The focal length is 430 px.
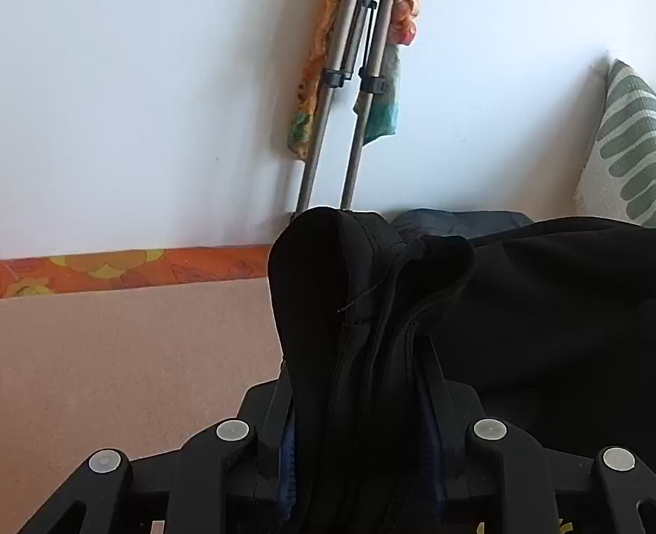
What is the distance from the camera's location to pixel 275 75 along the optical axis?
468 mm

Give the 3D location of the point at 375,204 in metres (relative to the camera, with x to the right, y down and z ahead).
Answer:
(0.070, -0.093, 0.631)

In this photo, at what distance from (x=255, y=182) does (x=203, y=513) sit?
20.20 inches

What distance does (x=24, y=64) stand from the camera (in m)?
0.339

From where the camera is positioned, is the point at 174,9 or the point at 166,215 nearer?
the point at 174,9

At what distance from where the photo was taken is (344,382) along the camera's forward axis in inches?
3.85

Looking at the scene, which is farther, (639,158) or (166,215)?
(639,158)

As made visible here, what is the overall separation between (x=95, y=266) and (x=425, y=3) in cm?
53.9

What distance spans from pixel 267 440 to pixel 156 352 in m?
0.355

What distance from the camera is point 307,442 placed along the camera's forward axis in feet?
0.307

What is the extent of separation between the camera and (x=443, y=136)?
0.606 m

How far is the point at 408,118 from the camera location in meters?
0.565

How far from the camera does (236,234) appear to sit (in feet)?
1.905

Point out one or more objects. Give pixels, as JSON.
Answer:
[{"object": "black pants", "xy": [544, 334]}]

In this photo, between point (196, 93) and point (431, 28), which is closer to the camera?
point (196, 93)

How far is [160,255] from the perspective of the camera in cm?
53.3

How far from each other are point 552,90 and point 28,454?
87.5cm

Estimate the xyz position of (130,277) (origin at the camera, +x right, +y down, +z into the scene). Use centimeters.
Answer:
(-24.0, 1.6, 48.4)
